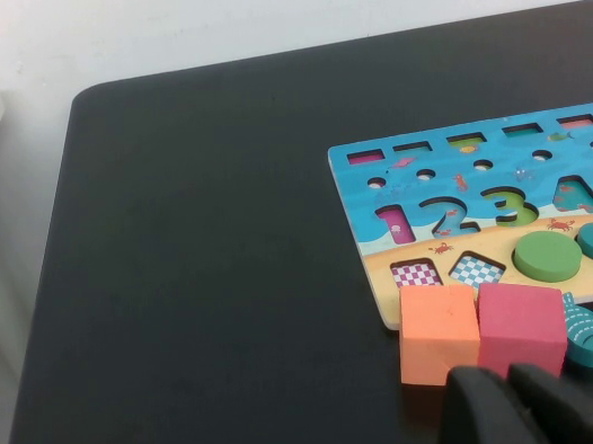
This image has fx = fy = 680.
1. Determine whether the orange cube is narrower than 5 cm.
yes
